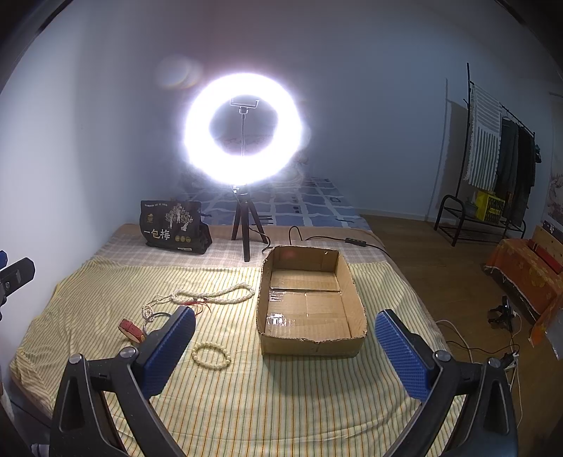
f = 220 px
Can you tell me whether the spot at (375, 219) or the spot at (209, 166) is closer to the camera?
spot at (209, 166)

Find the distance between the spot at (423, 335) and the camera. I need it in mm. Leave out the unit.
343

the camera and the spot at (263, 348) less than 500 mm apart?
yes

